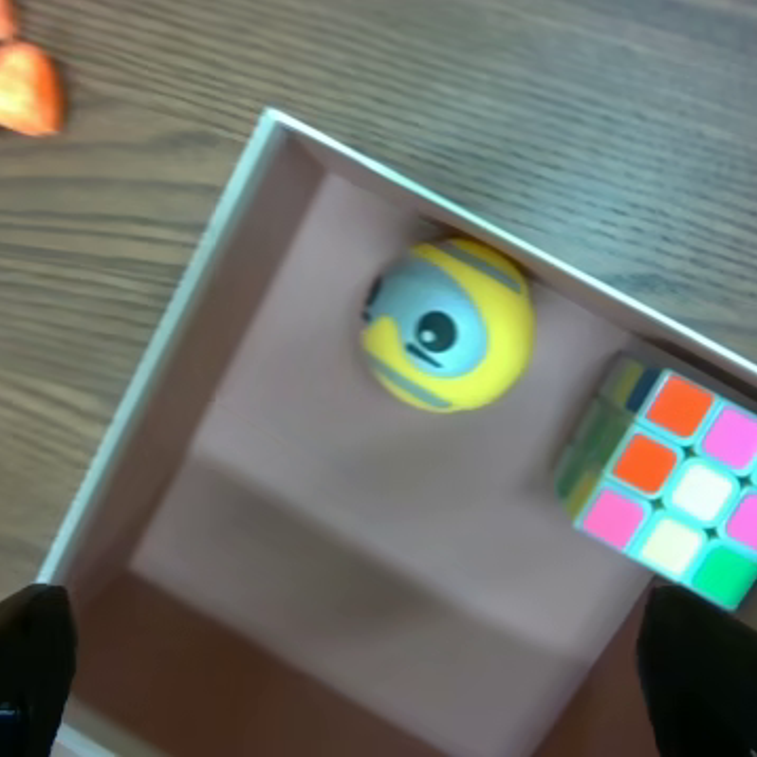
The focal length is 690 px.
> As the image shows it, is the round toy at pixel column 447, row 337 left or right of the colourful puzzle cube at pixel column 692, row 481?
left
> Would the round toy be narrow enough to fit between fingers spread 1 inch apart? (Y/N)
N.
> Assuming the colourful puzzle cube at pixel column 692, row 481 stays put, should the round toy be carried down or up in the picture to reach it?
down
